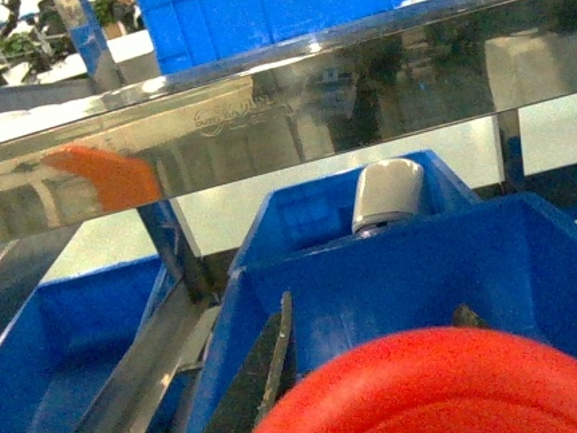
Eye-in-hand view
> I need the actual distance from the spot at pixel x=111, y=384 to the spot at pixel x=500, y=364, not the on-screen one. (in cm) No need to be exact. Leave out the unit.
74
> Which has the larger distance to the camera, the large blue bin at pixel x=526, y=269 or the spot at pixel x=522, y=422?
large blue bin at pixel x=526, y=269
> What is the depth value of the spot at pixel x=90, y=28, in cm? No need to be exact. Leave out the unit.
90
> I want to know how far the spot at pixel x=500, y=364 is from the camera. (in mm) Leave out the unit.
67
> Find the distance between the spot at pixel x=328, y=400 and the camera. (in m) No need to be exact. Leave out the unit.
0.07
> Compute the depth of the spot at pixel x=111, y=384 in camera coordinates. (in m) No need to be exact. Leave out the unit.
0.73
